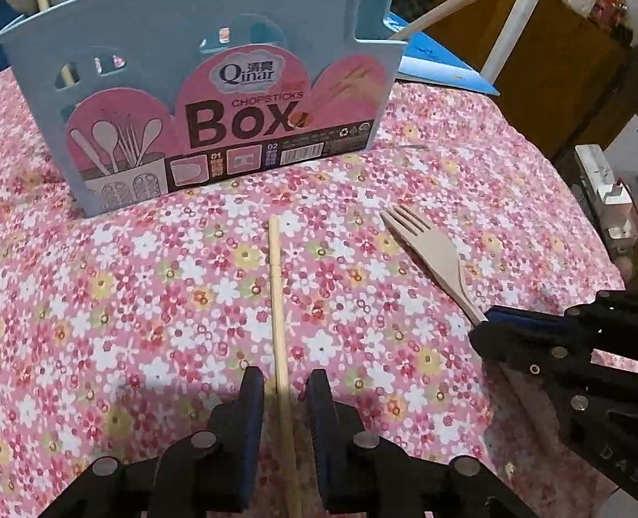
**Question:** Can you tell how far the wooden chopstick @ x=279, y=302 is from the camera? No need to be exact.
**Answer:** 0.14 m

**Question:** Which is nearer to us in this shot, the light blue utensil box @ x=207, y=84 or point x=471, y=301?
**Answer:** the light blue utensil box @ x=207, y=84

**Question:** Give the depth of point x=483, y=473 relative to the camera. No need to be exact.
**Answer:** 0.06 m

